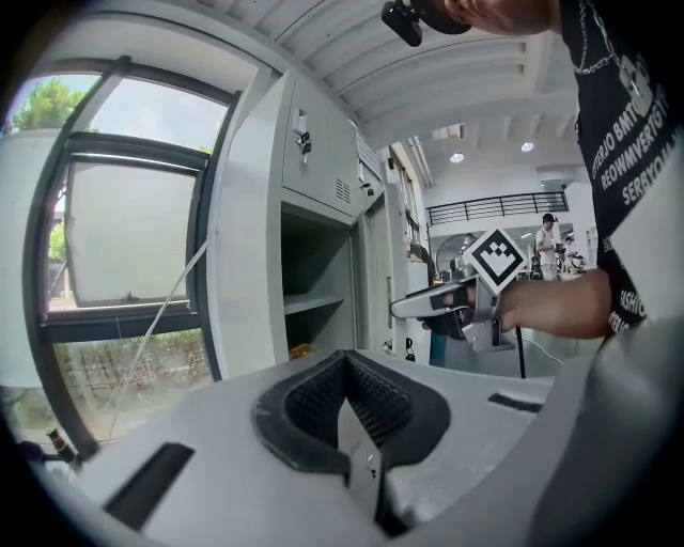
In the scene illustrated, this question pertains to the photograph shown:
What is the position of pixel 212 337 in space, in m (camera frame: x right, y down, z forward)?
(-0.666, 0.328, 0.653)

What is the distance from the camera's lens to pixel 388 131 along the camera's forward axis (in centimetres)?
134.3

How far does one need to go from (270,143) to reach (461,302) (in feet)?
1.440

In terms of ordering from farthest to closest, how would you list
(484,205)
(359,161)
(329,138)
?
(484,205)
(359,161)
(329,138)

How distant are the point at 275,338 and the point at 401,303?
216mm

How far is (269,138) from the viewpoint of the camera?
26.9cm

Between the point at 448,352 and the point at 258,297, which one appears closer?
the point at 258,297

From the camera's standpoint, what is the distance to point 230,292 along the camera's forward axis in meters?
0.389

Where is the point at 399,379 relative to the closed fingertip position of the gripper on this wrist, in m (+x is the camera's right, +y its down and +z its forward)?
(0.017, -0.005, -0.048)

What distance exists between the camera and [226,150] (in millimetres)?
576

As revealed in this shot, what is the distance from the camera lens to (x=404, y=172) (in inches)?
203.99

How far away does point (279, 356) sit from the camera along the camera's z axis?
0.256m

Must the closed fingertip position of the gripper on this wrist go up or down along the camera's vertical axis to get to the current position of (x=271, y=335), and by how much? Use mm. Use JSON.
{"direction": "down", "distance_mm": 55}

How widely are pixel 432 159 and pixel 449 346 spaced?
690.8cm

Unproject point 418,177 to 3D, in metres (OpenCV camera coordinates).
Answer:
(2.985, -3.796, 5.575)

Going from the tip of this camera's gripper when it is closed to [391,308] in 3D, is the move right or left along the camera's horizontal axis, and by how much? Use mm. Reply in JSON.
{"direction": "right", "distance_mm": 64}

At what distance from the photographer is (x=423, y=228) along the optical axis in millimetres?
5525

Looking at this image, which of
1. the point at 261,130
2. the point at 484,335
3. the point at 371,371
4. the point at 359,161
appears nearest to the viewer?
the point at 371,371

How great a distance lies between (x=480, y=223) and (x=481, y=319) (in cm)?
727.7

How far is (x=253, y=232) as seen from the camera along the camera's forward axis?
28.5 cm

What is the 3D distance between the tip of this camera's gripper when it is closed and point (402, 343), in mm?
160

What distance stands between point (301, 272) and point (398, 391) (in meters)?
0.626

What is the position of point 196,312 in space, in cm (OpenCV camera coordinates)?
(-71.6, 19.4, 61.1)

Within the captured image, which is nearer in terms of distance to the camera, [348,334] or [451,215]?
[348,334]

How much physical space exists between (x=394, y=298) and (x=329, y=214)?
27.1cm

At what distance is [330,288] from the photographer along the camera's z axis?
55.4 cm

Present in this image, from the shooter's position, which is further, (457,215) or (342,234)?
(457,215)
